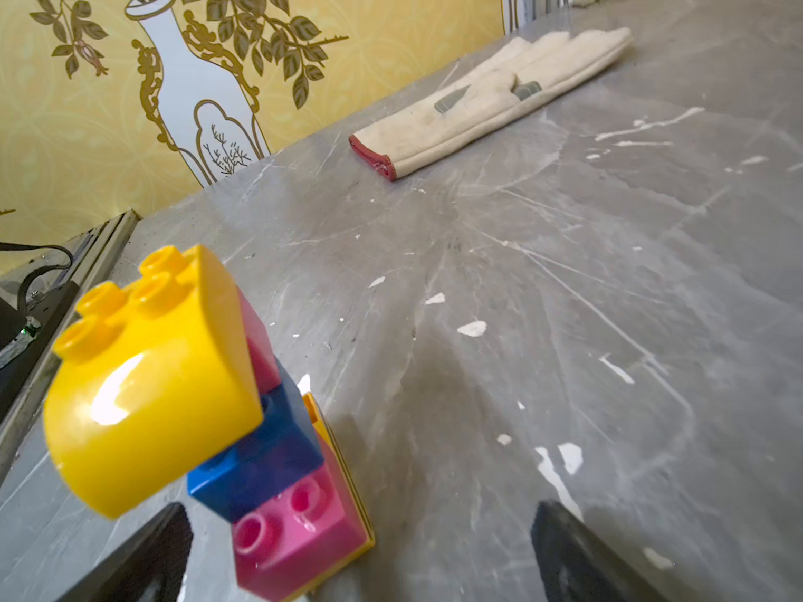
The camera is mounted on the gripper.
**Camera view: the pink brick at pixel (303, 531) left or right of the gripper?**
Left

